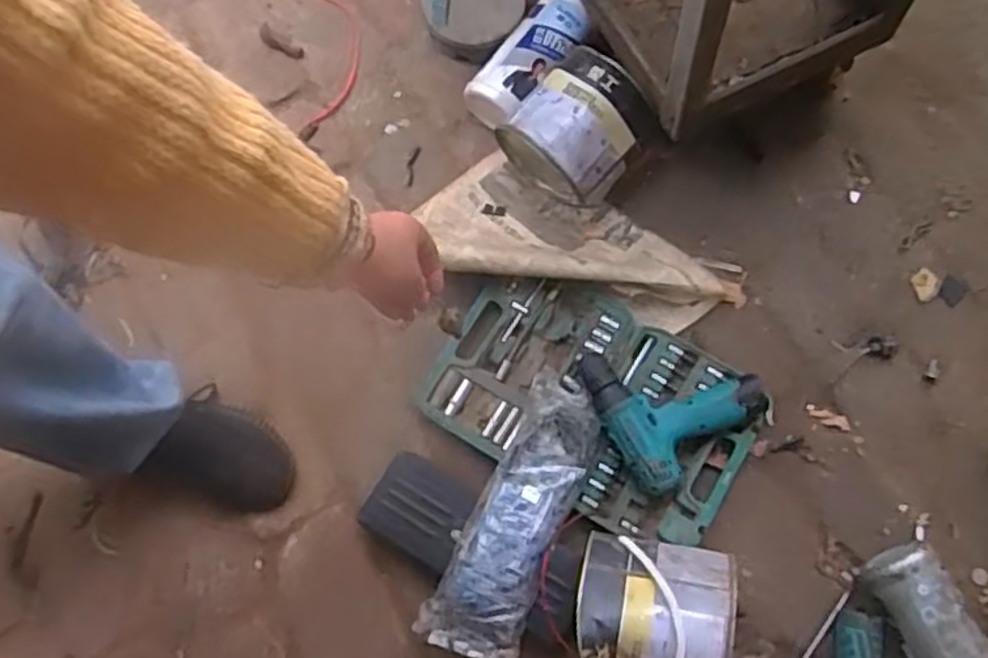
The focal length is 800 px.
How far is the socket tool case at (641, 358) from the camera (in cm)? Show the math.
Edges: (458, 322), (731, 488)
Real size ≈ 39.1 cm
Size in pixels = sqrt((731 - 458)^2 + (488 - 322)^2) = 320 px
Depth = focal length * real size / size in pixels = 800 * 39.1 / 320 = 97.8 cm
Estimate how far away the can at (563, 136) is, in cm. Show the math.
Edges: (625, 72), (528, 181)
Real size ≈ 19.6 cm
Size in pixels = sqrt((625 - 528)^2 + (181 - 72)^2) = 146 px
Depth = focal length * real size / size in pixels = 800 * 19.6 / 146 = 107.4 cm
